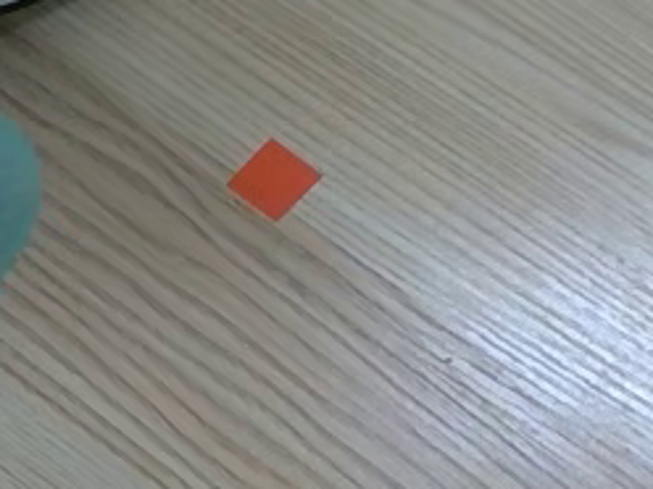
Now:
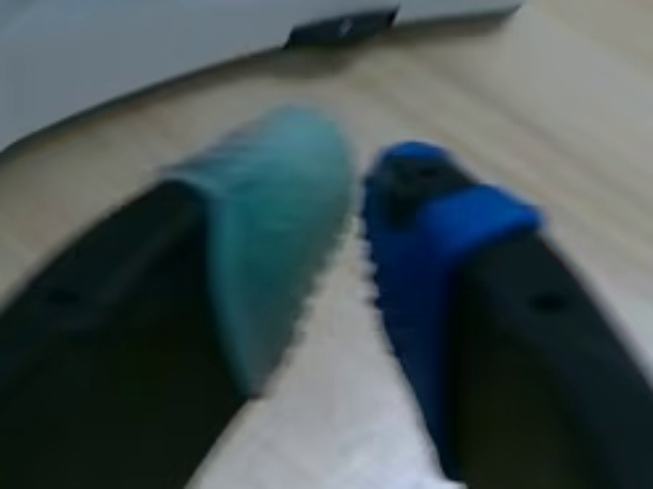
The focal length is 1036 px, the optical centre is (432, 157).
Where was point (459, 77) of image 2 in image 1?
out of view
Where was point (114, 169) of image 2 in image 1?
out of view
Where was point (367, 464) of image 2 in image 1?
[551, 224]
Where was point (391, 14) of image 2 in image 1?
out of view
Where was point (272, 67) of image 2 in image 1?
out of view
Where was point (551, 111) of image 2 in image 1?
out of view
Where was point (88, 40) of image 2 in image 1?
out of view
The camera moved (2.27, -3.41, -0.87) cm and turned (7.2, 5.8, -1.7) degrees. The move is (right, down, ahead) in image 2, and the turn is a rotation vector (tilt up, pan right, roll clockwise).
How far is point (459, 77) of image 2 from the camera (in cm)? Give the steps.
Same point in image 1: out of view, so can't triangulate
Depth ≈ 40.1 cm
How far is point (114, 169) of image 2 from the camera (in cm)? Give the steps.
Same point in image 1: out of view, so can't triangulate
Depth ≈ 34.0 cm
